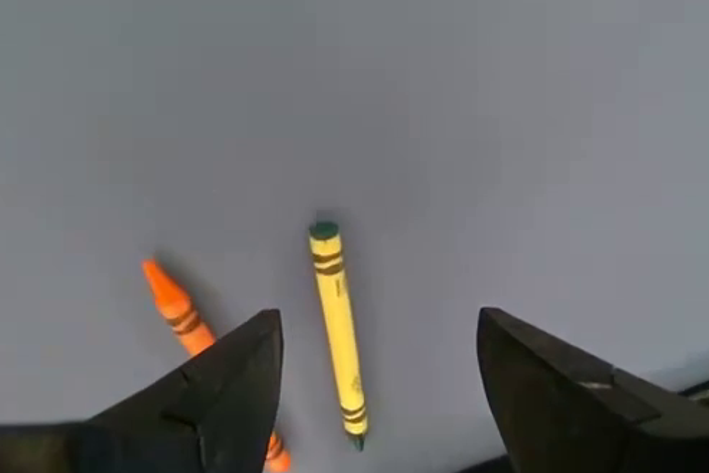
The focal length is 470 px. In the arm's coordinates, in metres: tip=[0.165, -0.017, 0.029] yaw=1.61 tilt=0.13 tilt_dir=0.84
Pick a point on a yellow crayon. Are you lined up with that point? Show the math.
Yellow crayon: at (325, 230)
Spot straight below the gripper: (363, 270)
Error right in the picture ≈ -0.011 m
Error up in the picture ≈ 0.014 m
Picture right, in the arm's axes = (cos(yaw), sin(yaw)) = (cos(1.61), sin(1.61)) = (-0.039, 0.999)
Picture up, in the arm's axes = (-sin(yaw), cos(yaw)) = (-0.999, -0.039)
Move = error right · picture right + error up · picture up = -0.011 · (-0.039, 0.999) + 0.014 · (-0.999, -0.039) = (-0.014, -0.012) m
Goal = tip + move = (0.165, -0.017) + (-0.014, -0.012) = (0.151, -0.029) m
Distance to move = √((-0.014)² + (-0.012)²) = 0.018 m
Lined up (within 0.02 m)? 0.018 < 0.02, so yes
